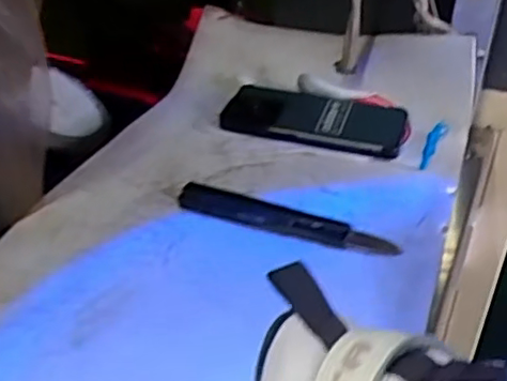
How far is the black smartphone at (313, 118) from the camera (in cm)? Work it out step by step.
Opposite edges: (226, 104), (406, 135)
True size parallel to the image plane ≈ 17.0 cm
Size in the image = √((406 − 226)² + (135 − 104)²) = 183 px
Focal length ≈ 650 px
Distance = focal length × true size / size in the image = 650 × 17.0 / 183 = 60.4 cm
